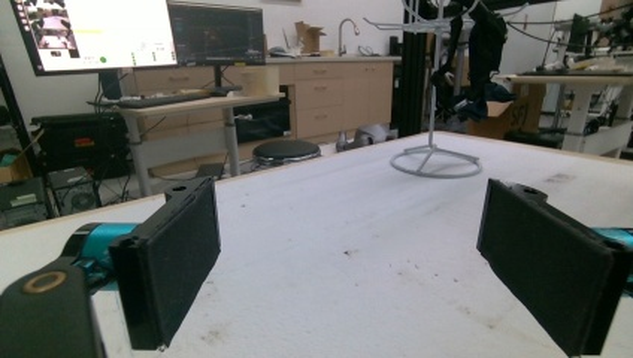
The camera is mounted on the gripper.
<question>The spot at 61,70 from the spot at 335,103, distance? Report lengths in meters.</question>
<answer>Roughly 2.25 m</answer>
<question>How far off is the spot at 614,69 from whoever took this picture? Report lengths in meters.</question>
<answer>Roughly 1.77 m</answer>
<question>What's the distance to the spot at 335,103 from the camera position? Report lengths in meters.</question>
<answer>Roughly 3.17 m</answer>
